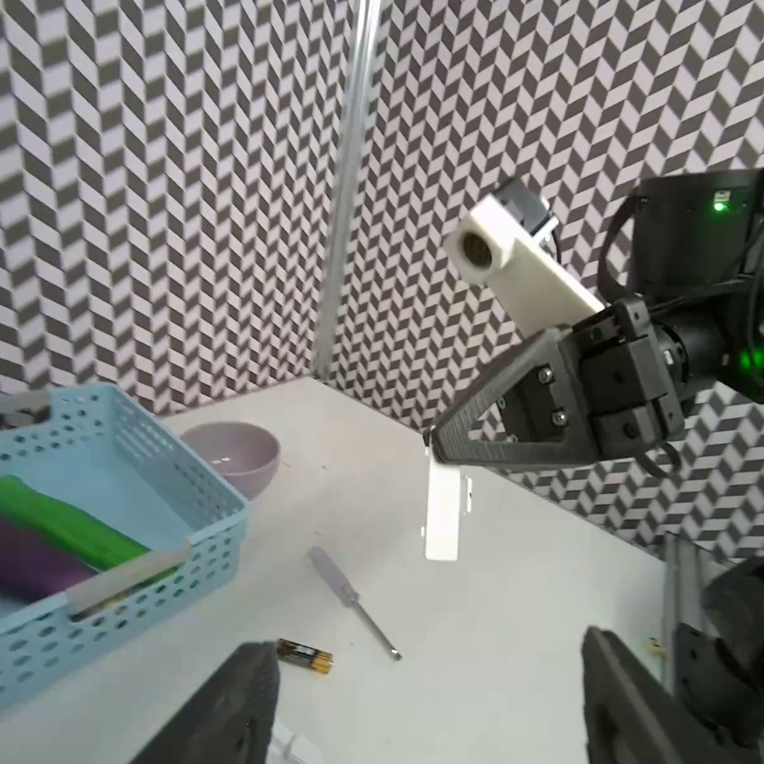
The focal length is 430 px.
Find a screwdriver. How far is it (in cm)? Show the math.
Position in the image: (323, 563)
Opposite edges: (311, 549), (399, 660)
Size in the image = √((399 - 311)² + (660 - 549)²) = 142 px
True size ≈ 13.8 cm
Distance from the camera = focal length × true size / size in the image = 430 × 13.8 / 142 = 41.8 cm
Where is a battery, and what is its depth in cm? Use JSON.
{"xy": [298, 654], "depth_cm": 36.5}
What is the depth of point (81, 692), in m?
0.312
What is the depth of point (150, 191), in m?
0.548
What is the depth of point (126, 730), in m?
0.297
